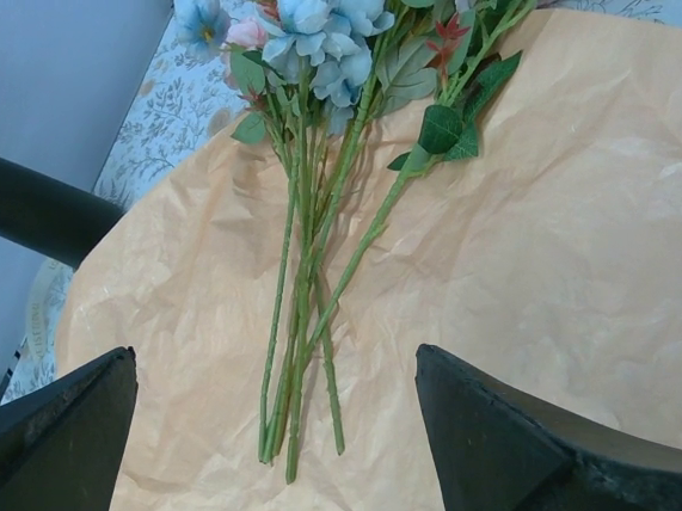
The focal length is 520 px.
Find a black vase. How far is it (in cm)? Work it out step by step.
Pixel: (47, 215)
Endpoints: (2, 237), (29, 169)
Size in the image = sqrt((29 - 2)^2 + (237 - 169)^2) = 73 px
Physical size ≈ 8.2 cm
Distance from the camera = focal length * physical size / size in the image = 520 * 8.2 / 73 = 58.4 cm
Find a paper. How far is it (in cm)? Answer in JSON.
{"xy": [570, 259], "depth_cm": 26.6}
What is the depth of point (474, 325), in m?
0.292
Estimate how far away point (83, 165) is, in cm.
83.6
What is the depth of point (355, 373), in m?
0.364
